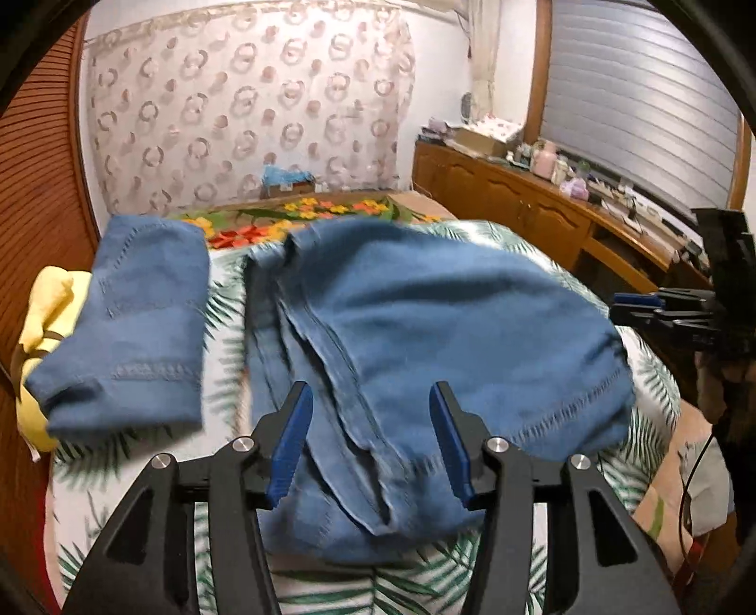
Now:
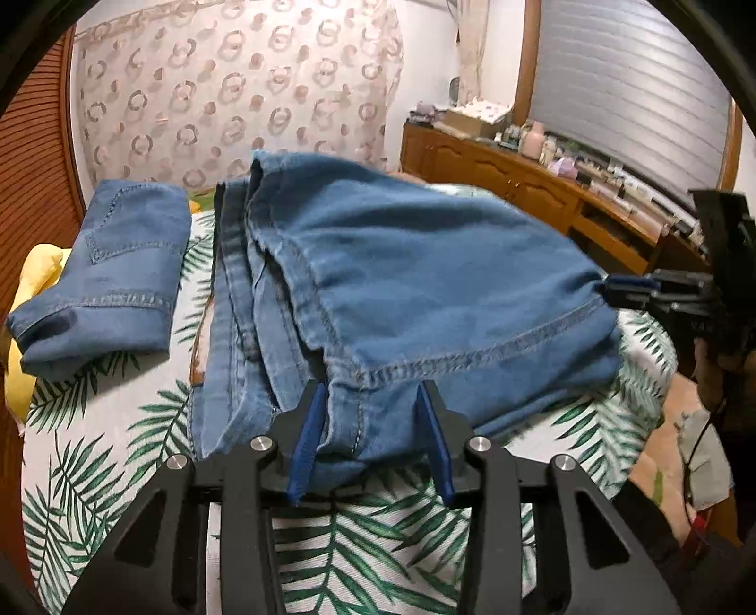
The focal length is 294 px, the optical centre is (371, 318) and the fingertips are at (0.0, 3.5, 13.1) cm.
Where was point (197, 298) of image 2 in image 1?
[225, 361]
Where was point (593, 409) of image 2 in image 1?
[601, 468]
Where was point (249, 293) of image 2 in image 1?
[287, 378]
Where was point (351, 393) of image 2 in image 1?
[401, 487]
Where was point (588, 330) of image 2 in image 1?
[605, 405]
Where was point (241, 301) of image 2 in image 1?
[280, 386]
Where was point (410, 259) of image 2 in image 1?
[445, 337]
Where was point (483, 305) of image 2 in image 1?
[513, 383]
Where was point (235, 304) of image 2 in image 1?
[273, 388]
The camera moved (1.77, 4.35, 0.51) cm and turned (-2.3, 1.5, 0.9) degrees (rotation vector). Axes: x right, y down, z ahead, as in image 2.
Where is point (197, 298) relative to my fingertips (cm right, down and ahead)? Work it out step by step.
Match in image 1: (225, 361)
Lens distortion: too large to triangulate
Estimated depth ≈ 20.3 cm
Right of the camera ≈ -13.8 cm
Down from the camera ≈ -1.6 cm
Offset = (right, down, depth) - fingertips = (-13.8, -1.6, 20.3) - (0.0, 3.5, 13.1) = (-13.8, -5.1, 7.2) cm
If I closed now, would that point be between the fingertips? no
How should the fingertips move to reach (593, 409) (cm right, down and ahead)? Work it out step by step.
Match in image 1: (601, 468)
Lens distortion: too large to triangulate
Estimated depth ≈ 15.4 cm
Right of the camera ≈ 15.5 cm
Down from the camera ≈ 6.4 cm
Offset = (right, down, depth) - fingertips = (15.5, 6.4, 15.4) - (0.0, 3.5, 13.1) = (15.5, 2.9, 2.3) cm
If I closed now, would that point be between the fingertips? no
